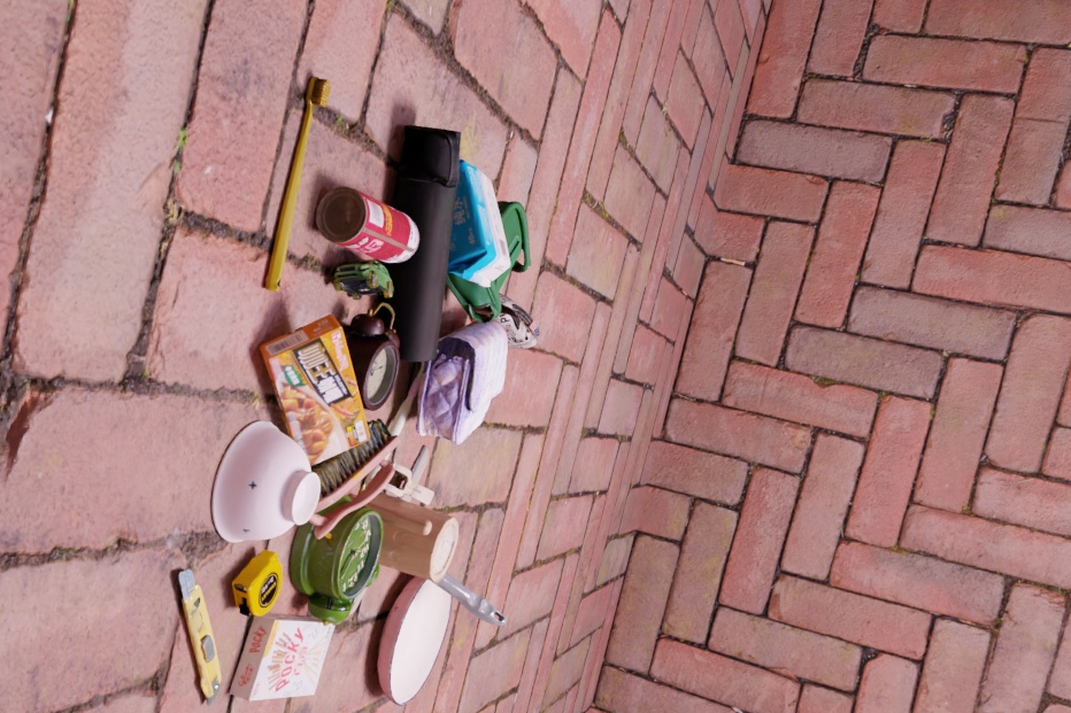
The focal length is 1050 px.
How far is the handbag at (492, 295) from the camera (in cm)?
129.7
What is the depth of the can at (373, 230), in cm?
102.8
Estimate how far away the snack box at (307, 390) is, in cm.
100.0
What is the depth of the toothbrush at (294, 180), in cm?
92.4
